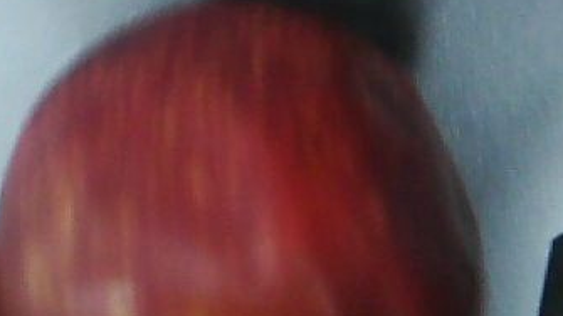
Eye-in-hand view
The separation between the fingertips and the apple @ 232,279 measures 3.3 cm.
